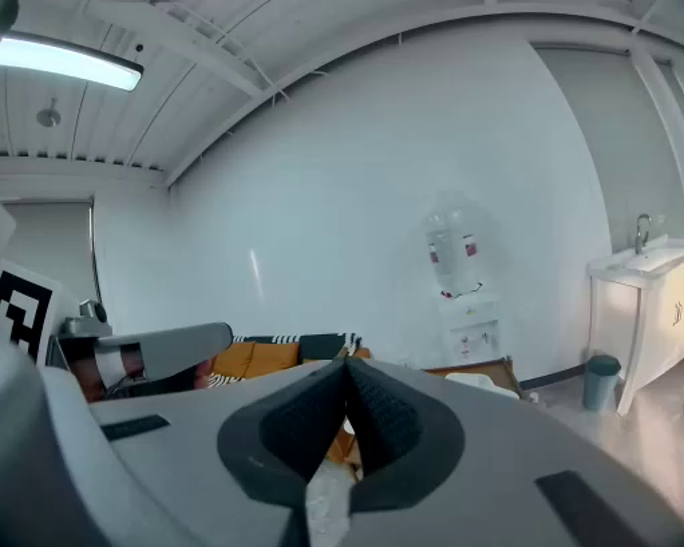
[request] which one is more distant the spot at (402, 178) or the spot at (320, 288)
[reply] the spot at (320, 288)
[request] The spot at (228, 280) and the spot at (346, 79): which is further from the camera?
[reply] the spot at (228, 280)
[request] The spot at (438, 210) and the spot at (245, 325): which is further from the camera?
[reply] the spot at (245, 325)
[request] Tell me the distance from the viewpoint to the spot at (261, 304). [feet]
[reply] 6 ft
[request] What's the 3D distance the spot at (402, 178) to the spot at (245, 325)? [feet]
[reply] 6 ft
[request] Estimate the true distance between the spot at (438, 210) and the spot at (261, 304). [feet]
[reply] 5 ft
